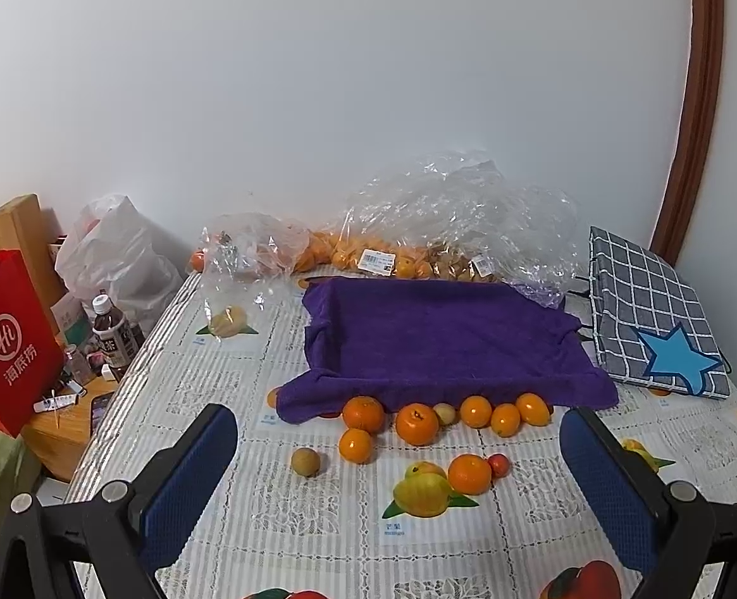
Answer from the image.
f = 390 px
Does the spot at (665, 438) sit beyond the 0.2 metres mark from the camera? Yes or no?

Yes.

